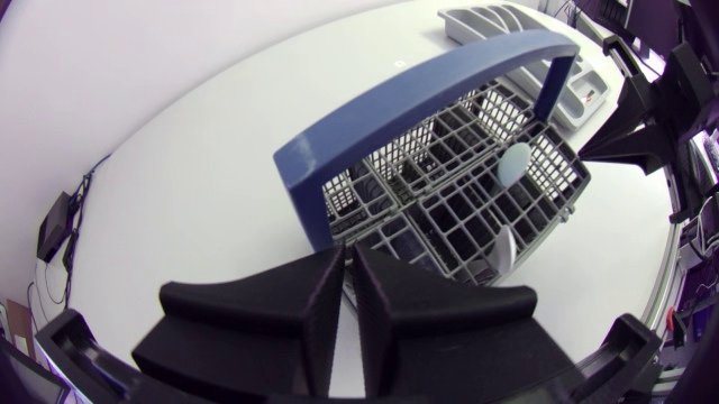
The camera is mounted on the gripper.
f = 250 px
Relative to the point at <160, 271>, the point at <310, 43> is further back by 219 millimetres.
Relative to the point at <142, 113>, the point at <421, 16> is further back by 75 millimetres.
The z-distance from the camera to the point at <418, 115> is 77 millimetres.
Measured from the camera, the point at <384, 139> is 79 millimetres away.
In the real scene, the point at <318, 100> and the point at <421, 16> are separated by 389 millimetres, point to point.
